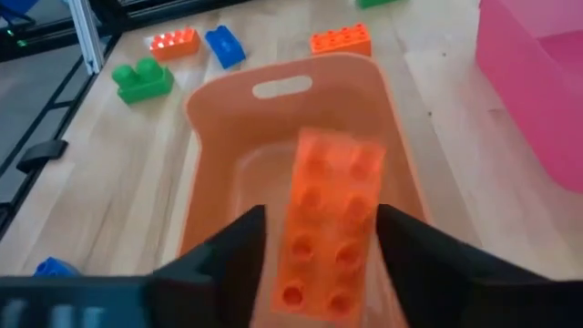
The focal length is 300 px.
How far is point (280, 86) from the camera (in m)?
0.230
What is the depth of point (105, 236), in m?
0.259
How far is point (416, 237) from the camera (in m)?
0.077
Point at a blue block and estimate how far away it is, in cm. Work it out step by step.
Position in the image: (223, 42)
Edge pixels: (214, 52), (236, 39)
Span in the image = √((236 − 214)² + (52 − 39)²) = 26 px
Real span ≈ 3.2 cm
Distance from the camera = focal length × real span / span in the image = 300 × 3.2 / 26 = 36.9 cm
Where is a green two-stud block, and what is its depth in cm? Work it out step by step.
Position in the image: (144, 83)
Edge pixels: (118, 86), (170, 72)
Span in the image = √((170 − 118)² + (86 − 72)²) = 54 px
Real span ≈ 6.3 cm
Distance from the camera = focal length × real span / span in the image = 300 × 6.3 / 54 = 35.0 cm
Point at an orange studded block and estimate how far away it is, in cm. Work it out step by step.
Position in the image: (329, 226)
Edge pixels: (285, 219), (372, 232)
Span in the image = √((372 − 285)² + (232 − 219)²) = 88 px
Real span ≈ 2.9 cm
Distance from the camera = focal length × real span / span in the image = 300 × 2.9 / 88 = 9.9 cm
